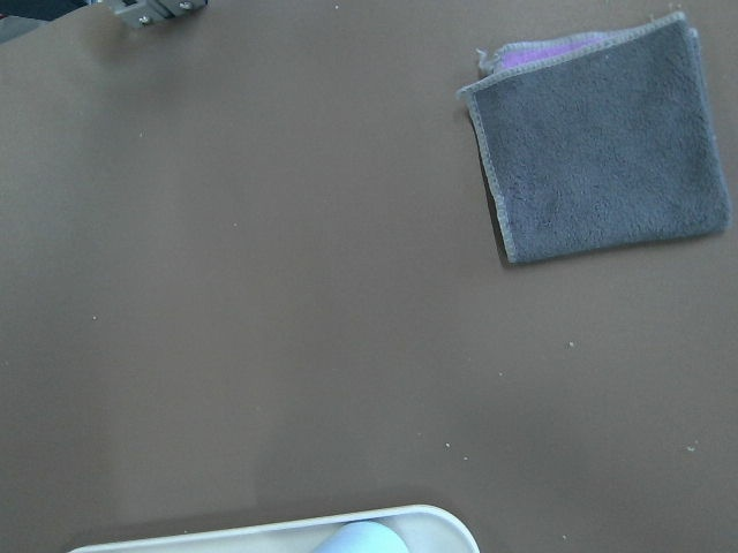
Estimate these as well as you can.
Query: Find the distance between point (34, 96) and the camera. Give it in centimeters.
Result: 41.8
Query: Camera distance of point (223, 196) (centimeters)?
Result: 37.4
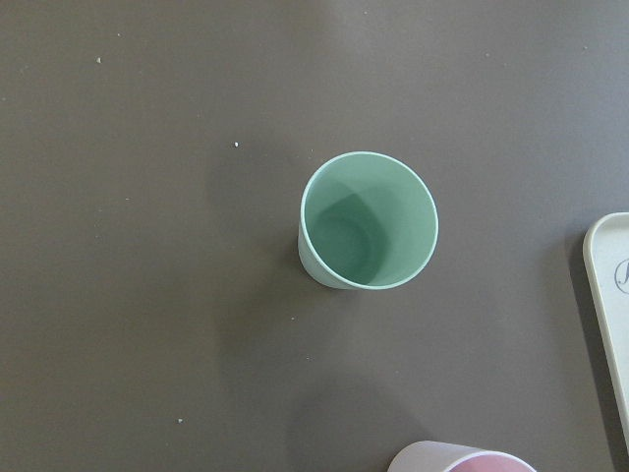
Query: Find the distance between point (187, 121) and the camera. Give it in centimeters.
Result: 32.6
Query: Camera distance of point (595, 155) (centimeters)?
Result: 38.2
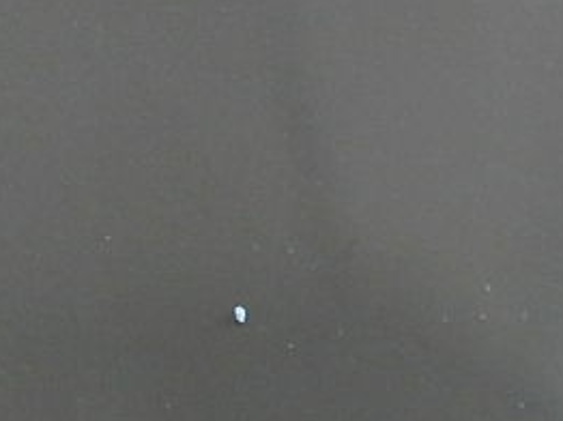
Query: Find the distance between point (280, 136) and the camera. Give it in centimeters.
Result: 22.9
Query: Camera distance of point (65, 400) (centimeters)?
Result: 22.9
